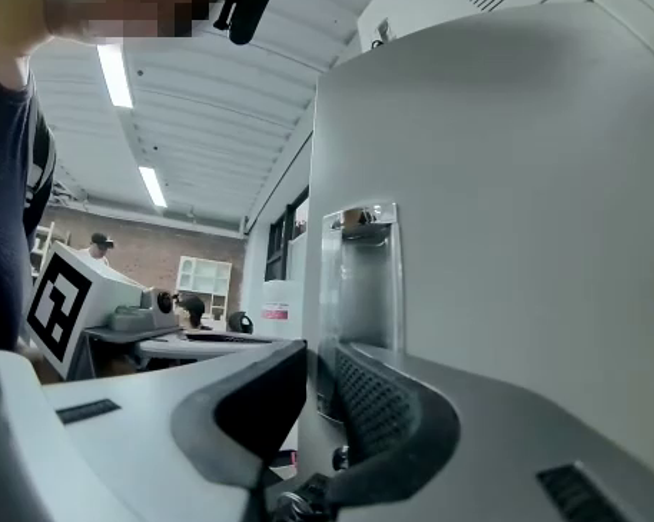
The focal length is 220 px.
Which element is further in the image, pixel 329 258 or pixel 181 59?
pixel 181 59

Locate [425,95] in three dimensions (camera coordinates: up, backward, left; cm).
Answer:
(9.6, -9.9, -5.9)

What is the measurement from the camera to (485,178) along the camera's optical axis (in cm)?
8.3

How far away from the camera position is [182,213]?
370.2 centimetres

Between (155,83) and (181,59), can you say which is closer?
(181,59)

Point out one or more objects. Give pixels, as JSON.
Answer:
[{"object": "locker door", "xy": [544, 225]}]

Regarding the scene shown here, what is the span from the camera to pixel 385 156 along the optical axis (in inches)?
4.21

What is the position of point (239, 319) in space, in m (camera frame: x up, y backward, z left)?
(-0.504, -1.749, 0.731)

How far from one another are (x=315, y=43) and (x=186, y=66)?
1.076 meters

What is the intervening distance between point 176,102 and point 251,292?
9.453 feet

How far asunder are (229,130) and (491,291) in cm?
259.7

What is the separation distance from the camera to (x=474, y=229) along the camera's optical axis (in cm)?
8.4

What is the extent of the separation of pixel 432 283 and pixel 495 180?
5.6cm

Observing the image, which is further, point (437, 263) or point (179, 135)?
point (179, 135)

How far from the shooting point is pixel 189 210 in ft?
11.726

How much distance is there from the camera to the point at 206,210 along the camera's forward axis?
3844 millimetres

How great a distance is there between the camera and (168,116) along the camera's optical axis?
164.2 centimetres

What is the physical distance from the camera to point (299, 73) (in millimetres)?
1363
